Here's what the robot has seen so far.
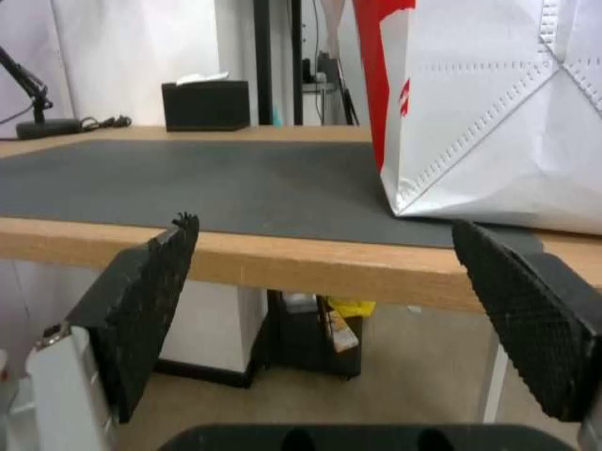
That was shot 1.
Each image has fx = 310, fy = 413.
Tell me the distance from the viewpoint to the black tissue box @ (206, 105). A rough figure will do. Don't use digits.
seventy-seven centimetres

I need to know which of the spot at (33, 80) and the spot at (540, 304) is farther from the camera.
the spot at (33, 80)

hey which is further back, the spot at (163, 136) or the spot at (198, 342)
the spot at (198, 342)

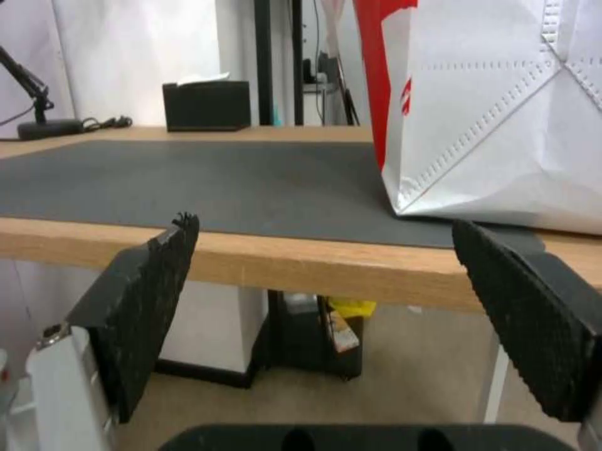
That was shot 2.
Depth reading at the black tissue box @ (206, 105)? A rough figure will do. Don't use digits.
seventy-eight centimetres

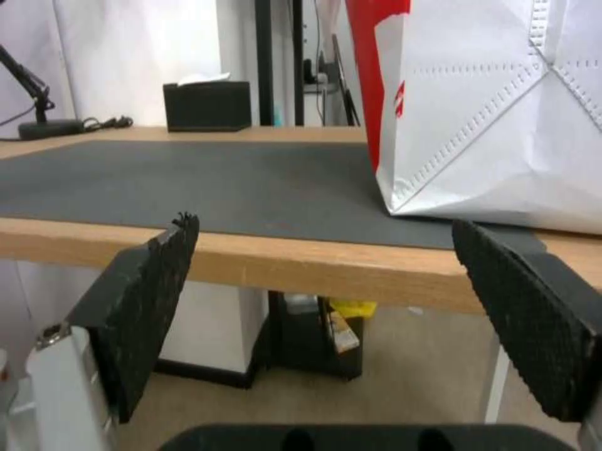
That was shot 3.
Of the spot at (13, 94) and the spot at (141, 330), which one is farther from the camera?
the spot at (13, 94)

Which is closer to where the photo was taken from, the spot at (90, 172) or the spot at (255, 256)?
the spot at (255, 256)

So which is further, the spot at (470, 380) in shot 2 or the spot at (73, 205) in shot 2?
the spot at (470, 380) in shot 2

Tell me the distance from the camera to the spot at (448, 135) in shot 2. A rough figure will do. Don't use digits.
twenty-three centimetres

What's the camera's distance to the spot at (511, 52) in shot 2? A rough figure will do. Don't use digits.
twenty-one centimetres

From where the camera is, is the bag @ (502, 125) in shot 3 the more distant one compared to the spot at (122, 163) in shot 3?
no

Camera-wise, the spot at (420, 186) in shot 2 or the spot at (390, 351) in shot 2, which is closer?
the spot at (420, 186) in shot 2

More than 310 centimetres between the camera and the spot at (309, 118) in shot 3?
no

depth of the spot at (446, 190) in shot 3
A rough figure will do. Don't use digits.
twenty-four centimetres

